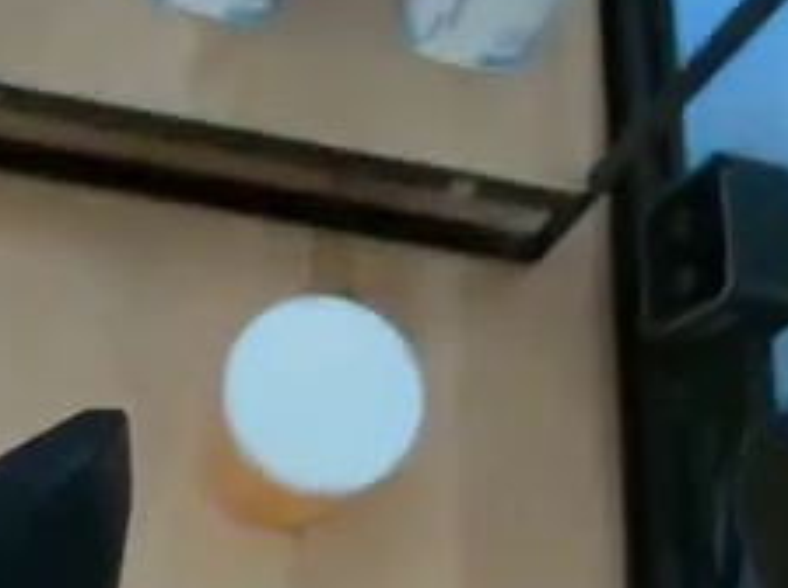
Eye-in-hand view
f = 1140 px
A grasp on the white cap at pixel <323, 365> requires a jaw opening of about 4.5 centimetres.
